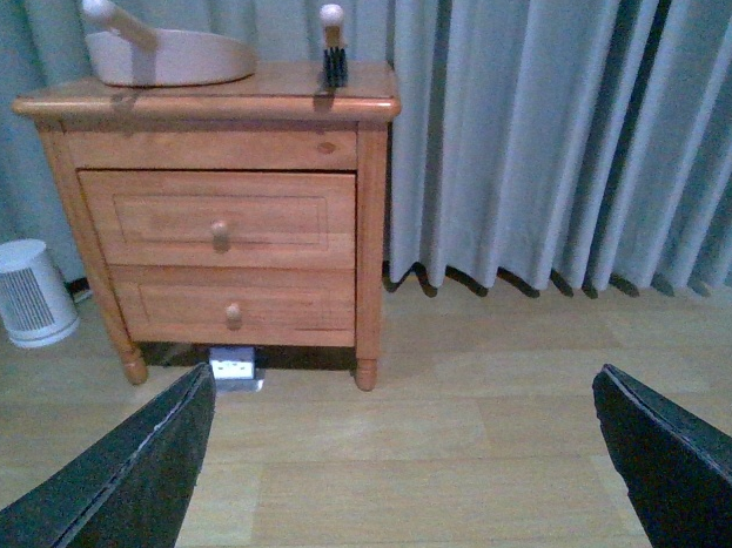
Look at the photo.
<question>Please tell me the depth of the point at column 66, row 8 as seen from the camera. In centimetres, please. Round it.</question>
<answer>78 cm</answer>
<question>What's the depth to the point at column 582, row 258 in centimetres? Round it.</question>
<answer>100 cm</answer>
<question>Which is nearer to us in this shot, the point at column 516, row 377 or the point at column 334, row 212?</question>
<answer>the point at column 334, row 212</answer>
